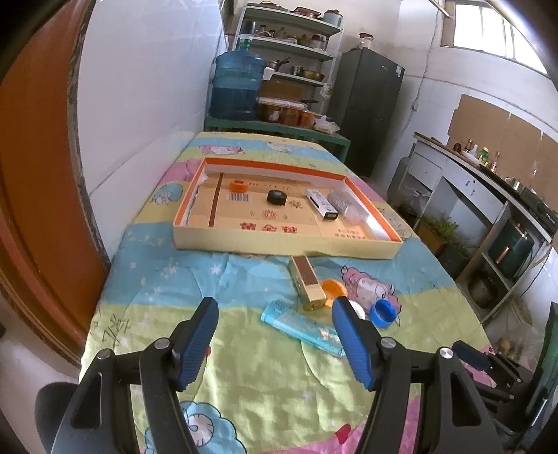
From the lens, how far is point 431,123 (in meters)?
1.445

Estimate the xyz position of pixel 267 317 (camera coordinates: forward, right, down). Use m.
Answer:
(0.175, -0.007, 0.062)

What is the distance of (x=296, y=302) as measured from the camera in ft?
0.664

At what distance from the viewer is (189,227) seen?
8.10 inches

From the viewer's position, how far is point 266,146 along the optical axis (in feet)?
2.049

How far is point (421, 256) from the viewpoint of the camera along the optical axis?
1.035 feet

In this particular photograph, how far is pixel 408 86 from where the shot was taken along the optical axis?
1.535 m

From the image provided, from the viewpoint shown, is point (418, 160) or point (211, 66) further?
point (418, 160)

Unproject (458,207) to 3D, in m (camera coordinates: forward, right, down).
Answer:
(1.162, 1.367, -0.275)

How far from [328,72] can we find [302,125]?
1.291 metres

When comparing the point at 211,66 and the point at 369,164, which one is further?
the point at 369,164

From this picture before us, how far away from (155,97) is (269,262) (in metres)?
0.330

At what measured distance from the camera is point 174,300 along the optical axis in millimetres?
175

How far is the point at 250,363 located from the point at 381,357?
0.112 m

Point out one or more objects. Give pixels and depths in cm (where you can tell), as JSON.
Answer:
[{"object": "gold box", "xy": [307, 285], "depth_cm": 20.1}, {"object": "light blue lighter", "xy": [302, 328], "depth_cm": 17.1}, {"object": "clear wrapped packet", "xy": [344, 206]}, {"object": "orange tape roll", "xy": [238, 185], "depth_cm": 32.2}, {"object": "orange cap", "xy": [333, 288], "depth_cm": 21.7}, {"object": "shallow cardboard tray", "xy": [279, 246], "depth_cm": 23.9}]

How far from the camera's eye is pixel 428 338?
18.6 cm

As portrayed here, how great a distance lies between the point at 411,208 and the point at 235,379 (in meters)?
1.720

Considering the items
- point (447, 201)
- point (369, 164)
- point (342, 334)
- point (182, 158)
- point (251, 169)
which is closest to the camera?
point (342, 334)
